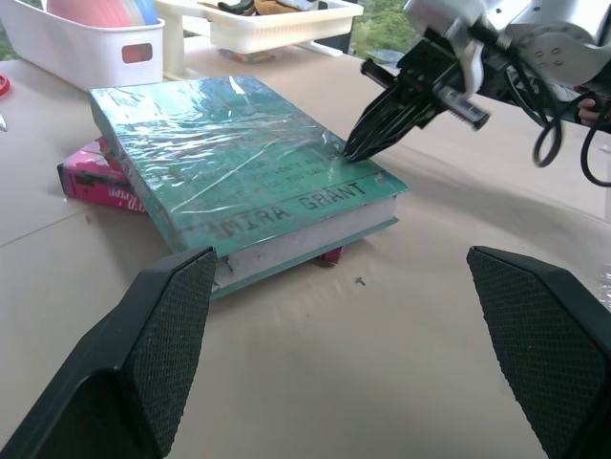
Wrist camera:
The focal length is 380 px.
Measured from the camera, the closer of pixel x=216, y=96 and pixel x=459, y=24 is pixel x=459, y=24.
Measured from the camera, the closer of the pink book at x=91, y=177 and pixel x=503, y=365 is pixel x=503, y=365.
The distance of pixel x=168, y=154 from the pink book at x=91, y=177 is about 2.8 inches.
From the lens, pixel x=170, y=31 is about 19.7 inches away.
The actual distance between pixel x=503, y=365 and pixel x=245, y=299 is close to 7.2 inches.
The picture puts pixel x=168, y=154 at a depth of 10.3 inches.
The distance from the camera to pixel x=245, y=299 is 9.7 inches.
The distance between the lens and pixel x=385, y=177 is 11.0 inches.
